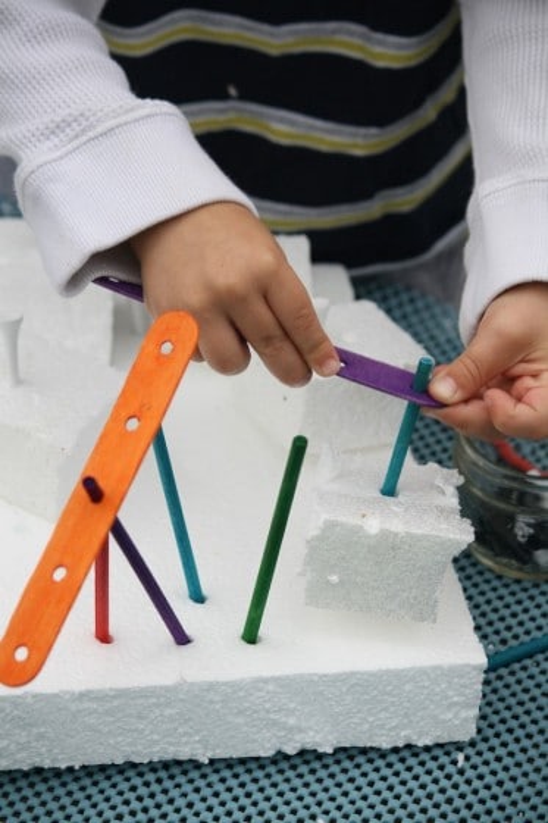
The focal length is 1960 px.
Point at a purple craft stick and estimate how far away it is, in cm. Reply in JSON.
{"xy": [141, 569], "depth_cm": 74.6}
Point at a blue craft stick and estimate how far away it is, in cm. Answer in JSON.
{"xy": [178, 519], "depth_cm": 77.2}
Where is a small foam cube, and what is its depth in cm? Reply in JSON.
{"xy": [384, 538], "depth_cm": 76.5}
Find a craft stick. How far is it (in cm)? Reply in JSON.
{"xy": [274, 540], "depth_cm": 75.7}
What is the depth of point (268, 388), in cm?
86.8
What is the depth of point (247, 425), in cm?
88.2
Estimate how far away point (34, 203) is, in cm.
81.9
